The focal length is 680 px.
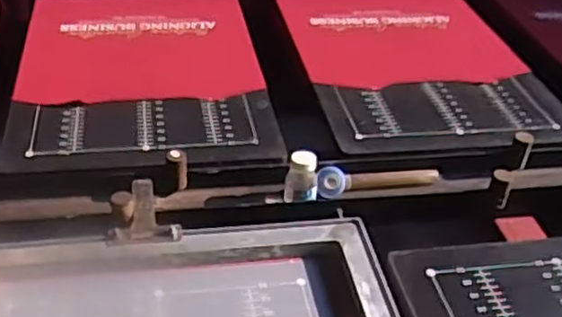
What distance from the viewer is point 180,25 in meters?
1.240

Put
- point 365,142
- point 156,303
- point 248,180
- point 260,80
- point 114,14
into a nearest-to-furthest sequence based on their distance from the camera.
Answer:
1. point 156,303
2. point 248,180
3. point 365,142
4. point 260,80
5. point 114,14

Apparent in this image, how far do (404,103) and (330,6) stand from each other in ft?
1.151

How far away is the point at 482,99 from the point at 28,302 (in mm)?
746

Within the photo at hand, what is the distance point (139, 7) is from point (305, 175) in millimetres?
607

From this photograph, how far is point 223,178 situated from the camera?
87.2 centimetres

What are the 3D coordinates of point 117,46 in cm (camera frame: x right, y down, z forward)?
(-28.4, -19.4, 117.2)

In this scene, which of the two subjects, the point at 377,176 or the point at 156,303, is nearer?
the point at 156,303

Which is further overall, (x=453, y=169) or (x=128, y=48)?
(x=128, y=48)

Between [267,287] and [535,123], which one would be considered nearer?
[267,287]

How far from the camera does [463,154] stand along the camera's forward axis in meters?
0.931

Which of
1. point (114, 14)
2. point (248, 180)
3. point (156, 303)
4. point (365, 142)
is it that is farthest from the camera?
point (114, 14)

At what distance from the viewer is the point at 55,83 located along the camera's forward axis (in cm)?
105.3

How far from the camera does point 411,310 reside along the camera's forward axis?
2.453ft

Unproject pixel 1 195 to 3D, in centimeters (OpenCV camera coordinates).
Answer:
(-35.3, 4.6, 84.9)

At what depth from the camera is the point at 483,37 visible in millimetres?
1282

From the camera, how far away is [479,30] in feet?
4.275

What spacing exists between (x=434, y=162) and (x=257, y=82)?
1.088 ft

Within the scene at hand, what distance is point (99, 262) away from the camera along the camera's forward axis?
74.6 centimetres

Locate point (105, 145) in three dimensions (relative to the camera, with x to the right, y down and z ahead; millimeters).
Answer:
(-248, -18, 955)

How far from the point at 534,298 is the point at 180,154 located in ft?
1.443

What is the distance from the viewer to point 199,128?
3.238 ft

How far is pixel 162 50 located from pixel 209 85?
14.1 centimetres
